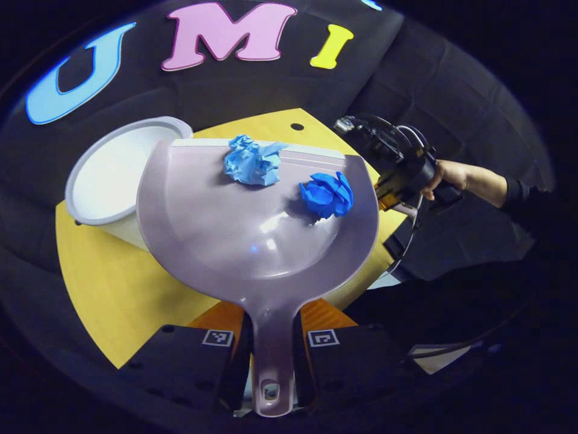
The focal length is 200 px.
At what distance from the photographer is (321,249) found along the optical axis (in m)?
0.168

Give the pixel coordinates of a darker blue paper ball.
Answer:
[327,194]

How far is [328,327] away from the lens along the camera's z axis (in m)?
0.088

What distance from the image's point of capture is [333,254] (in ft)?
0.533

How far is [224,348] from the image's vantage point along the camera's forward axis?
0.060 meters

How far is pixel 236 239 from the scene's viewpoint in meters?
0.154

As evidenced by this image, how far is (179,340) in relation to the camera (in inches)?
2.32

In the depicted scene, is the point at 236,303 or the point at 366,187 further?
the point at 366,187

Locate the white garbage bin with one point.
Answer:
(117,172)

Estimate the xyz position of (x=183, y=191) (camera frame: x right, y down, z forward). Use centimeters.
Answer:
(-9.1, -2.6, 14.8)

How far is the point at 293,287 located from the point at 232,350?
0.259 feet

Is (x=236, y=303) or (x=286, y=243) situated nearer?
(x=236, y=303)

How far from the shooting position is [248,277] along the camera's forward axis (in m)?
0.144

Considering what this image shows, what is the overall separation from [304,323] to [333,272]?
61 millimetres

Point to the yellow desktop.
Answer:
(126,289)

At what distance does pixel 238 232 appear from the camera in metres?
0.157

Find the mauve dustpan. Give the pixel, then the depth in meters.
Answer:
(258,229), 0.162 meters

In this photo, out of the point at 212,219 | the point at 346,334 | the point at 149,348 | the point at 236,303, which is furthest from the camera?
the point at 212,219

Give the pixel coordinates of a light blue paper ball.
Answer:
[251, 161]

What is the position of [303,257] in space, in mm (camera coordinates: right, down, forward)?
(13, 40, 162)

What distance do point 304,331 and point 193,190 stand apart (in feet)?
0.487
